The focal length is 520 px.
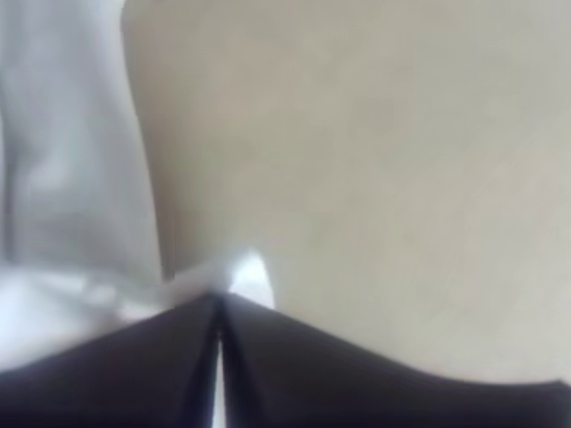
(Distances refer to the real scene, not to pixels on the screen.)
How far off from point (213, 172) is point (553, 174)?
11.4 centimetres

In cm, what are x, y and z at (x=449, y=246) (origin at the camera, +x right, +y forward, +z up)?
(5.2, 15.7, -1.1)

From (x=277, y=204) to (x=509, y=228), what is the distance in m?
0.076

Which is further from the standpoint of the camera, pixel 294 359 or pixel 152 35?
pixel 152 35

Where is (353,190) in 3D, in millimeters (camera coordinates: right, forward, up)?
(21, 162, 7)

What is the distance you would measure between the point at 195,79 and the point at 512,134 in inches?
4.31

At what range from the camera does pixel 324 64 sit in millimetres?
168

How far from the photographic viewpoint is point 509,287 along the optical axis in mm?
154

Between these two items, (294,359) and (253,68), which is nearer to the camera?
(294,359)

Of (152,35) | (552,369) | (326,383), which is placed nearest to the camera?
(326,383)

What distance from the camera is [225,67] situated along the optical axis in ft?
0.558

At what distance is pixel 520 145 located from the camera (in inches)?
6.26

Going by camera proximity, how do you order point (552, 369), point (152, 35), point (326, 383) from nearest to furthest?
point (326, 383) < point (552, 369) < point (152, 35)

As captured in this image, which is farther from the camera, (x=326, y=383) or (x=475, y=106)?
(x=475, y=106)

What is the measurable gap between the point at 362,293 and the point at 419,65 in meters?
0.077

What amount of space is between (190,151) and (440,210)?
0.083 metres

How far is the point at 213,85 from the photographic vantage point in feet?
0.556

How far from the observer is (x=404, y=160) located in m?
0.161

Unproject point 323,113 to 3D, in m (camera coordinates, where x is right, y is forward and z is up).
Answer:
(0.012, 0.165, 0.032)

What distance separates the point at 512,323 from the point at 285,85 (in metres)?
0.108

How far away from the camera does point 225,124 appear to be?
167 mm

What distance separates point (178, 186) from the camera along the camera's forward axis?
16.6cm

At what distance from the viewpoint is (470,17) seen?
0.545 feet
